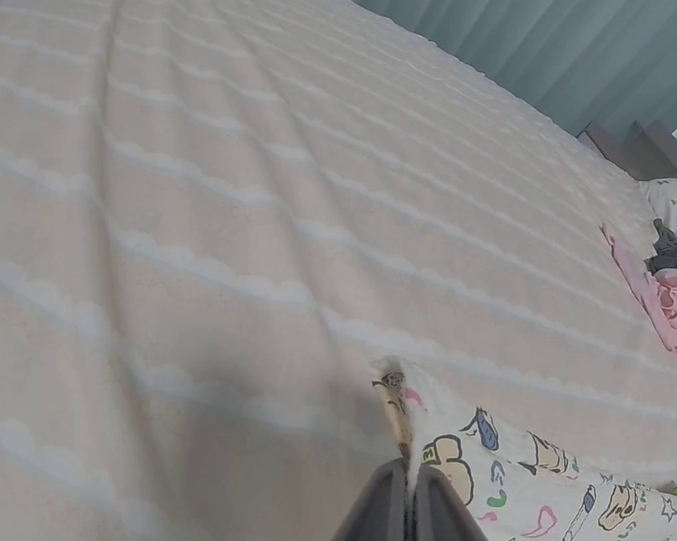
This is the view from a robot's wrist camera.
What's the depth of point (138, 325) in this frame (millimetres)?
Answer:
192 millimetres.
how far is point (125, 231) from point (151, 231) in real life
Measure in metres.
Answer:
Straight line: 0.018 metres.
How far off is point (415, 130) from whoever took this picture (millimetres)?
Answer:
Close to 467 millimetres.
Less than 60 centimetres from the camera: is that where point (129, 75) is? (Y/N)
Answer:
Y
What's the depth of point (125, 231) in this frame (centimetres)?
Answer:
It's 22.3 centimetres away.
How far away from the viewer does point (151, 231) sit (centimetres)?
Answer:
About 23.0 centimetres.
